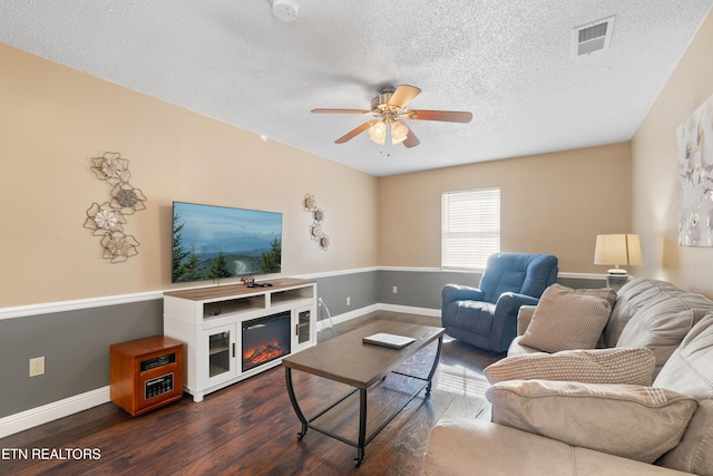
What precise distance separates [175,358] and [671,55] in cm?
401

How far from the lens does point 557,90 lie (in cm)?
256

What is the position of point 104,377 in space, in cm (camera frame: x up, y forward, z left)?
(-105, 241, 190)

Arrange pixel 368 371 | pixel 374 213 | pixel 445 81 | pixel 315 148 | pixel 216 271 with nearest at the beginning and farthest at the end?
1. pixel 368 371
2. pixel 445 81
3. pixel 216 271
4. pixel 315 148
5. pixel 374 213

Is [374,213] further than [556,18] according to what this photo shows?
Yes

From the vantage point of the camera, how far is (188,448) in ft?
6.20

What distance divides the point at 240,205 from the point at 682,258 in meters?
3.70

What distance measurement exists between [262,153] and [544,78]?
2.82 m

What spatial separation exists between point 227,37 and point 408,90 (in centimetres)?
114

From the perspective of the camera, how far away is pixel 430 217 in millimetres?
5289

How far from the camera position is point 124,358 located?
2.27 meters

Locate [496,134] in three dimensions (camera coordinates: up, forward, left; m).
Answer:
(1.15, 3.57, -1.56)

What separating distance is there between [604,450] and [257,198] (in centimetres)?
350

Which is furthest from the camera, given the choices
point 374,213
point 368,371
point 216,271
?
point 374,213

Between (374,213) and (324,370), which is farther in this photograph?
(374,213)

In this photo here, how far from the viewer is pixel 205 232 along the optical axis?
118 inches

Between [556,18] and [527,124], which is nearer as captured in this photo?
[556,18]

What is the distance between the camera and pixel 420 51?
2.06 metres

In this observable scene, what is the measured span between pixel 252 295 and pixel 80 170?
1.60 m

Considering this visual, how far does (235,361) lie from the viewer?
2.73 m

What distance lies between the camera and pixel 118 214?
2.53 m

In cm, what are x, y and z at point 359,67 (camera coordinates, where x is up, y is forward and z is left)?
(118, 222, -2)

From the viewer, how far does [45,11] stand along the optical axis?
1.73 metres
